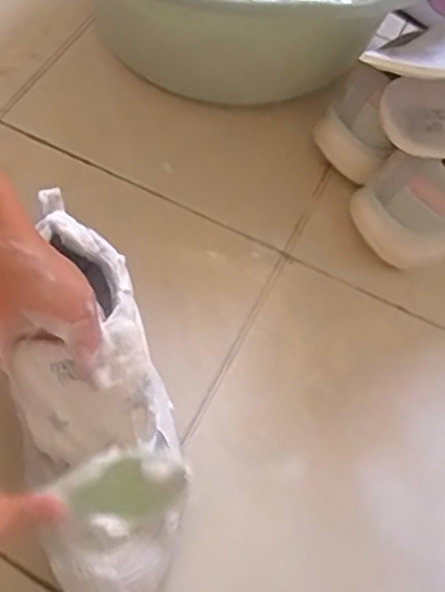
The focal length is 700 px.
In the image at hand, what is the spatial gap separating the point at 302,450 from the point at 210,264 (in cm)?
16.1

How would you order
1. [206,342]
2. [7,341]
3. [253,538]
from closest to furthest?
[7,341] < [253,538] < [206,342]

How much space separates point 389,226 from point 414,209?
2.9 centimetres

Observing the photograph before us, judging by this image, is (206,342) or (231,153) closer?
(206,342)

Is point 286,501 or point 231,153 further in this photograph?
point 231,153

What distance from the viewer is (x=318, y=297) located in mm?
578

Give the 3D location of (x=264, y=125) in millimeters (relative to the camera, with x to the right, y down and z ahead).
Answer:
(40, -163, 656)

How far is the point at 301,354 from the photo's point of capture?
1.823 feet

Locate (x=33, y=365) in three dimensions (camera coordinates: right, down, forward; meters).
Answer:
(-0.113, 0.041, 0.419)

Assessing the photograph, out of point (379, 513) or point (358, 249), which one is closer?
point (379, 513)

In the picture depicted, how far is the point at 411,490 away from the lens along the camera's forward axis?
0.52 m

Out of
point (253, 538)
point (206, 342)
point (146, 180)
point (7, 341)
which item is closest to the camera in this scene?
point (7, 341)

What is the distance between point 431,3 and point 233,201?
0.36 m

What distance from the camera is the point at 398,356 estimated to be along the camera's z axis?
1.841 feet

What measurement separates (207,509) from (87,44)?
1.490ft

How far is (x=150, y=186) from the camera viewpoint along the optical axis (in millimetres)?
613

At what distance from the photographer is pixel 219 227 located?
23.58 inches

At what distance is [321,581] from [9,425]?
9.15 inches

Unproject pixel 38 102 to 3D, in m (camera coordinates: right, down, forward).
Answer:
(-0.174, -0.182, 0.634)

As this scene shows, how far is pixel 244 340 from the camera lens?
1.826ft

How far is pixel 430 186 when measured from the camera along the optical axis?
518 mm

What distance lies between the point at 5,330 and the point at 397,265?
0.32m

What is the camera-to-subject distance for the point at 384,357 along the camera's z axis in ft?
1.83
